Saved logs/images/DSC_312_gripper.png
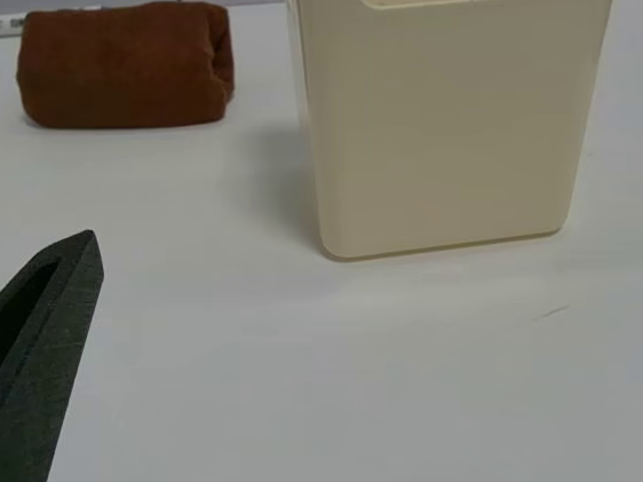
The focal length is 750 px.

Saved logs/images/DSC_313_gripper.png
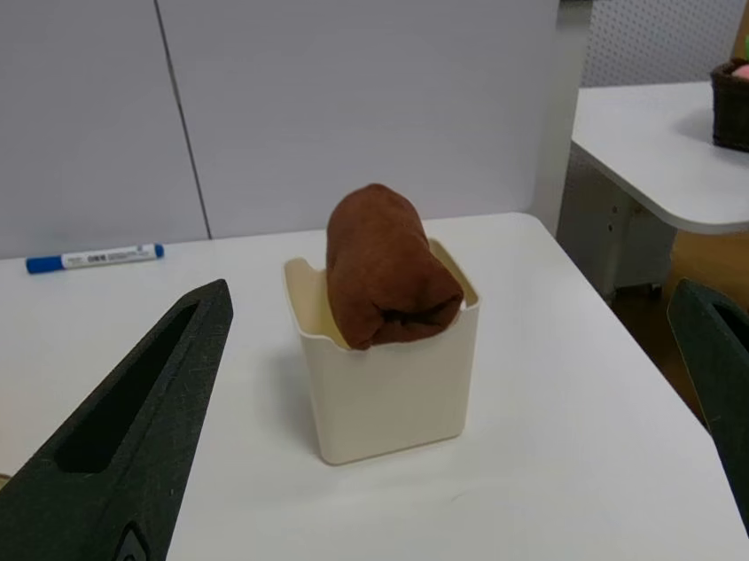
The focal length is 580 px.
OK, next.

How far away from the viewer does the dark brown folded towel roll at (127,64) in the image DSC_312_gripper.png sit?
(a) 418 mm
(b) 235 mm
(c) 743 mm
(a) 418 mm
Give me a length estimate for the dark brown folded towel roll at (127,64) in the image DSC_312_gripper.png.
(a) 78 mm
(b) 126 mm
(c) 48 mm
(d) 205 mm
(b) 126 mm
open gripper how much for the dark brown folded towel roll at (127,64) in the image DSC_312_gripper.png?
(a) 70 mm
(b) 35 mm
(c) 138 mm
(a) 70 mm
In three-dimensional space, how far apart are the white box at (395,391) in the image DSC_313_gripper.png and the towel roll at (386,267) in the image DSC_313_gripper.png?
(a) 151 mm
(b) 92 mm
(b) 92 mm
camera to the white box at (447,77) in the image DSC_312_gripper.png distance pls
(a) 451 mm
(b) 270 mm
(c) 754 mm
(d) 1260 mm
(b) 270 mm
